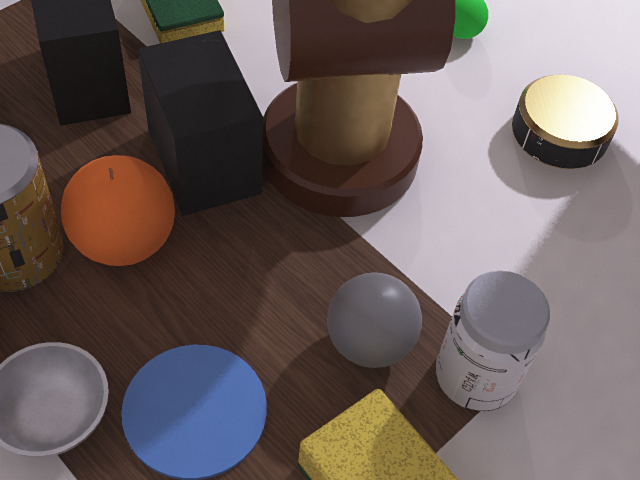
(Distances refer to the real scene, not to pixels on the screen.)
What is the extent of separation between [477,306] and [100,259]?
27.2cm

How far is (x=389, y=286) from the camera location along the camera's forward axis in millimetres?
616

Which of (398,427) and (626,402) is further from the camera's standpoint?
(626,402)

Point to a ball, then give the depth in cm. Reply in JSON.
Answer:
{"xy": [374, 320], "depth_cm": 60.3}

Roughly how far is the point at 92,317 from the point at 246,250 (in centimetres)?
12.7

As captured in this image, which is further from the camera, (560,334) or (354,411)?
(560,334)

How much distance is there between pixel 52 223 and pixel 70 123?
14.5 centimetres

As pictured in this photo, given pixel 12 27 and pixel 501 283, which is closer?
pixel 501 283

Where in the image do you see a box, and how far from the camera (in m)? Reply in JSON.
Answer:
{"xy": [202, 121], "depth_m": 0.653}

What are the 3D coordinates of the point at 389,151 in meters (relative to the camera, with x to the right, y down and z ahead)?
(0.056, -0.071, 0.725)

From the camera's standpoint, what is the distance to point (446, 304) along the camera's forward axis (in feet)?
2.255

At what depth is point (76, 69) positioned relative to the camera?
721 millimetres

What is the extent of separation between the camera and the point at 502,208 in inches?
29.30

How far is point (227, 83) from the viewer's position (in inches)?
26.63

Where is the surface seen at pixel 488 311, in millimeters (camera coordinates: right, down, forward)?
(106, 45, 569)

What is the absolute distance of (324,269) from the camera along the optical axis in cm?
69.8

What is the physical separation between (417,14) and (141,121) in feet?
0.944

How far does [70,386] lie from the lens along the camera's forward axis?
2.048 feet

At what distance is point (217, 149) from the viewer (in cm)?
67.0
